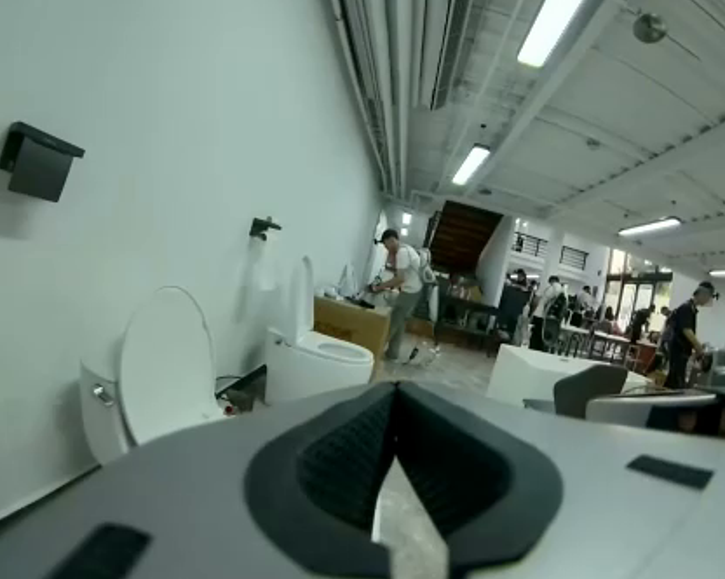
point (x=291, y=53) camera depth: 1.07 meters
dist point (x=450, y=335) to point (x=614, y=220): 3.48 meters
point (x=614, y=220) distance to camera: 3.20 meters
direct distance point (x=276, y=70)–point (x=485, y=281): 4.21 meters
